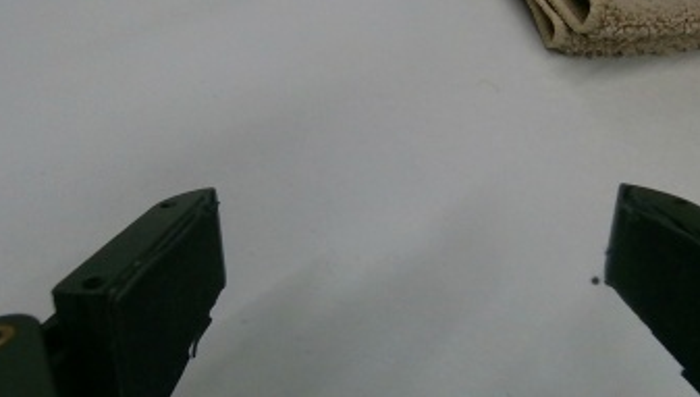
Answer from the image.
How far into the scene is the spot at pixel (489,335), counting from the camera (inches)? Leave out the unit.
5.0
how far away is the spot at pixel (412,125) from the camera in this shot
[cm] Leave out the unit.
16.8
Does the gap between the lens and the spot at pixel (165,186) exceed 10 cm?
yes
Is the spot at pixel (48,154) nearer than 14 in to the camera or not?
yes
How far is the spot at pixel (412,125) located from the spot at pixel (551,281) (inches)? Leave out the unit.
2.9
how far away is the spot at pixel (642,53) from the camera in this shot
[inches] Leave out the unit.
7.8
